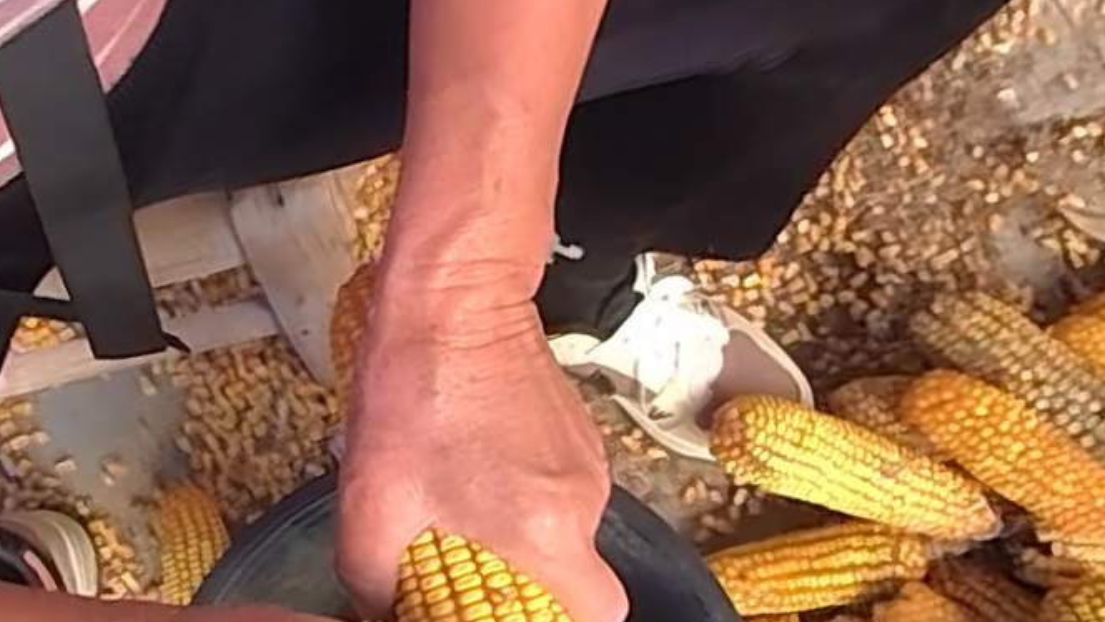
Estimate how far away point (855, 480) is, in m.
0.529
